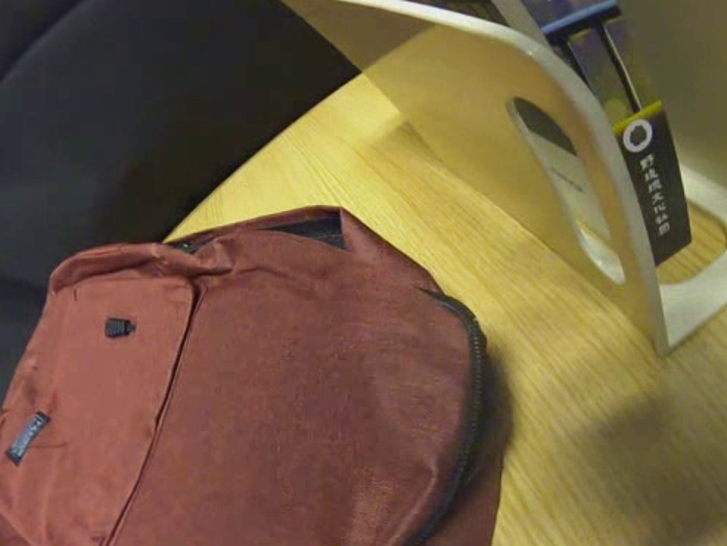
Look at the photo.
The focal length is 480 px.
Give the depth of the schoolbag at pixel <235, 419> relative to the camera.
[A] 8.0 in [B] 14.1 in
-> A
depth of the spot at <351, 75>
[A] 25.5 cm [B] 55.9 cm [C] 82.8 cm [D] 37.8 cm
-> B
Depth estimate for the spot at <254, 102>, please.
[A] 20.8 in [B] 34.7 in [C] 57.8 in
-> A
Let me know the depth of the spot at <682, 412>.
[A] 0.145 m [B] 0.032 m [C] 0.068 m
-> A
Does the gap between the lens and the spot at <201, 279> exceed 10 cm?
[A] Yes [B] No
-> A
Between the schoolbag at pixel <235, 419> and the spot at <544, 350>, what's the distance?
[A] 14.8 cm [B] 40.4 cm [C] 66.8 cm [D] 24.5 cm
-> A
